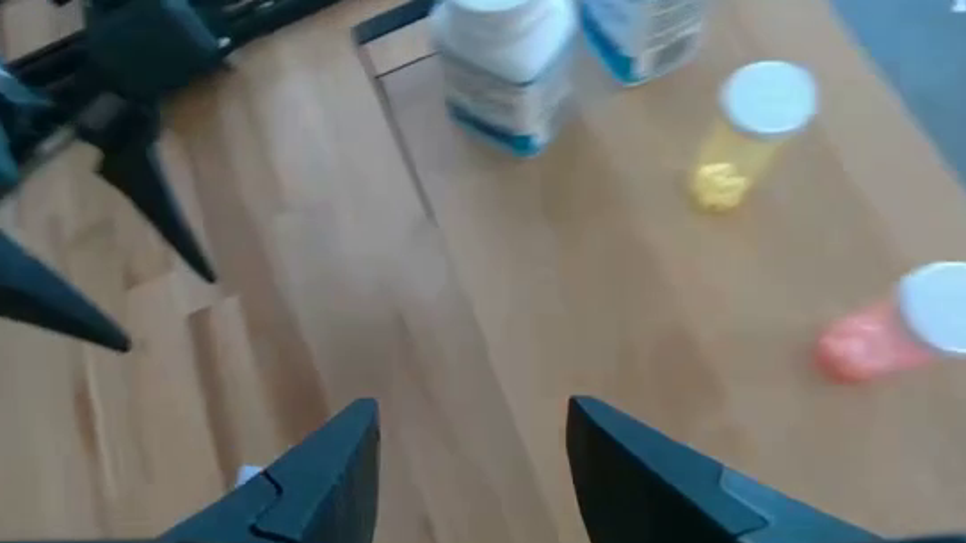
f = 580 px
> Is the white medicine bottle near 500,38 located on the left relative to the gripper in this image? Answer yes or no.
no
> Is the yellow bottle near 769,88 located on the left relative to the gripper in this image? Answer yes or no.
no
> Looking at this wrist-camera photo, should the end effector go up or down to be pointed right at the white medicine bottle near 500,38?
Looks like up.
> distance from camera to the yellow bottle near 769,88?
Looks like 18.1 cm.
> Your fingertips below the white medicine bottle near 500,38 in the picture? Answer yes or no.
Yes.
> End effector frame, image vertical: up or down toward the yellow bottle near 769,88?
Up, as the camera sees it.
